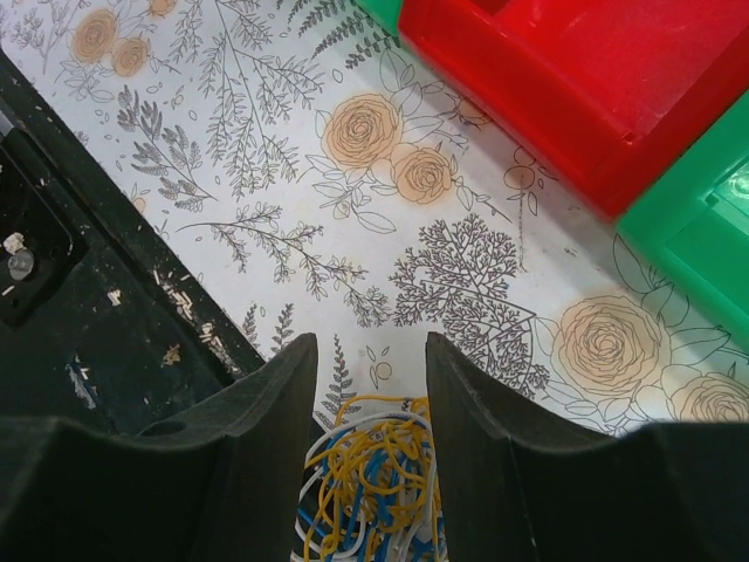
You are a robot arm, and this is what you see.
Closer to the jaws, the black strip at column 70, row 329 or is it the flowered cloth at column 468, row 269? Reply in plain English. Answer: Should be the flowered cloth.
